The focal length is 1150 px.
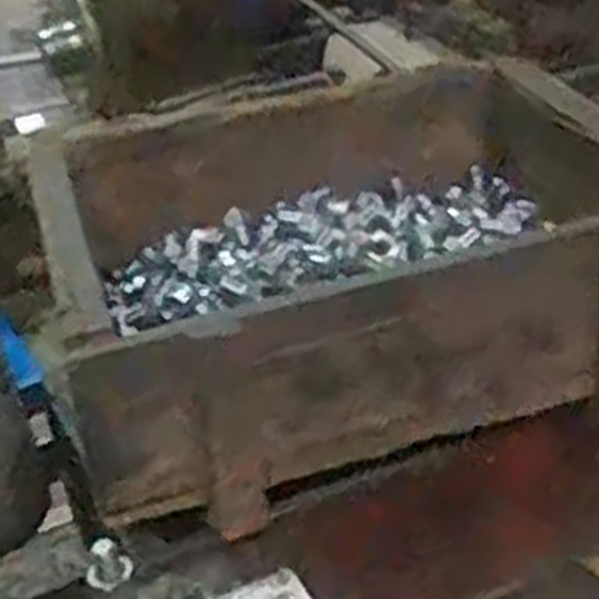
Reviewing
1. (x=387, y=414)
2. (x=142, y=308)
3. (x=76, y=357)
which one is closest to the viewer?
(x=76, y=357)

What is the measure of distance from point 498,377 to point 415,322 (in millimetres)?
81

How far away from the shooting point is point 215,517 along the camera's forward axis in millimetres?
673

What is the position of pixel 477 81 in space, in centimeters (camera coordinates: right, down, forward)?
(14.2, -17.4, 91.0)

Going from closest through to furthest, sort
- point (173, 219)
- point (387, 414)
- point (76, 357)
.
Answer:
point (76, 357), point (387, 414), point (173, 219)

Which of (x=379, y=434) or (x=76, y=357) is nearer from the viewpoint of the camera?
(x=76, y=357)

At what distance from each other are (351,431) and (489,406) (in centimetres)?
9.4

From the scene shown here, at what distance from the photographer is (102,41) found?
1348 mm

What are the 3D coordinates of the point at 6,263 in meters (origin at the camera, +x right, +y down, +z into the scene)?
(-0.305, -0.038, 1.214)

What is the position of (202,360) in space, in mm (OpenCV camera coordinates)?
(-52, 33, 626)

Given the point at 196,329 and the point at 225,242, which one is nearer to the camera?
the point at 196,329

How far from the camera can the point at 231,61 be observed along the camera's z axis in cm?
134.9

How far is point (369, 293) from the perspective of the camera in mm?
643

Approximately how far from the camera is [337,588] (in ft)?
2.542

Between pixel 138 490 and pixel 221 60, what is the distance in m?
0.782

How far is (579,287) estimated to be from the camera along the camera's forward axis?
26.78 inches

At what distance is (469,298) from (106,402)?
0.705 ft

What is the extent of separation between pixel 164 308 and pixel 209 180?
18.9cm

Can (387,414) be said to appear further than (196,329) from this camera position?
Yes

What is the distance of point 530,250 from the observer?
0.658m

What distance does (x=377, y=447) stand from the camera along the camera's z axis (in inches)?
27.48

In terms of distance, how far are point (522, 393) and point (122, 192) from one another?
0.371 metres

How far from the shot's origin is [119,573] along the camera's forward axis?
51.6 cm
